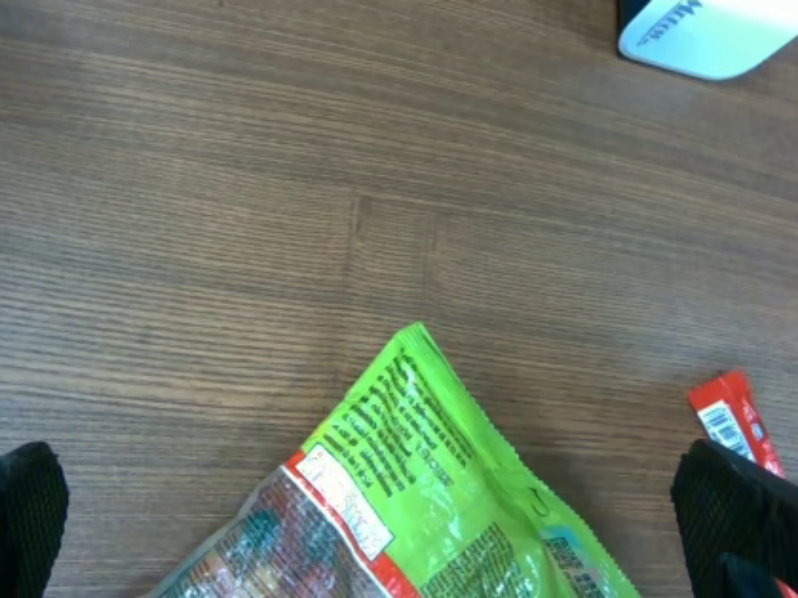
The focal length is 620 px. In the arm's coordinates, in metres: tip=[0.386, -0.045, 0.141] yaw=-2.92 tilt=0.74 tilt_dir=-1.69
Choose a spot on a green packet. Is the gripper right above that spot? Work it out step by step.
Green packet: pixel (403, 511)
Going straight down, the gripper lands at: (252, 433)
Offset right in the picture ≈ 0.054 m
Offset up in the picture ≈ -0.027 m
Picture right, in the arm's axes = (cos(yaw), sin(yaw)) = (cos(-2.92), sin(-2.92)) = (-0.976, -0.220)
Picture up, in the arm's axes = (-sin(yaw), cos(yaw)) = (0.220, -0.976)
Move = offset right · picture right + offset up · picture up = 0.054 · (-0.976, -0.220) + (-0.027) · (0.220, -0.976) = (-0.059, 0.014) m
Target = tip + move = (0.386, -0.045) + (-0.059, 0.014) = (0.327, -0.031) m
Distance to move = √((-0.059)² + 0.014²) = 0.061 m
Lined up (within 0.02 m)? 0.061 ≥ 0.02, so no
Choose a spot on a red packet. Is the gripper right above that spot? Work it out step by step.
Red packet: pixel (721, 399)
Going straight down, the gripper lands at: (252, 433)
Offset right in the picture ≈ 0.232 m
Offset up in the picture ≈ 0.015 m
Picture right, in the arm's axes = (cos(yaw), sin(yaw)) = (cos(-2.92), sin(-2.92)) = (-0.976, -0.220)
Picture up, in the arm's axes = (-sin(yaw), cos(yaw)) = (0.220, -0.976)
Move = offset right · picture right + offset up · picture up = 0.232 · (-0.976, -0.220) + 0.015 · (0.220, -0.976) = (-0.223, -0.066) m
Target = tip + move = (0.386, -0.045) + (-0.223, -0.066) = (0.163, -0.111) m
Distance to move = √((-0.223)² + (-0.066)²) = 0.233 m
Lined up (within 0.02 m)? 0.233 ≥ 0.02, so no
